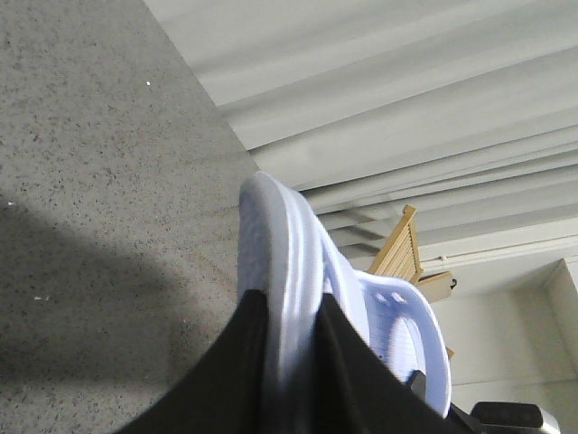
direct distance the point at x=563, y=214–the point at x=474, y=307 (mm) = 626
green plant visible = No
the pale blue slipper @ x=279, y=235 distance from lens (mm) = 106
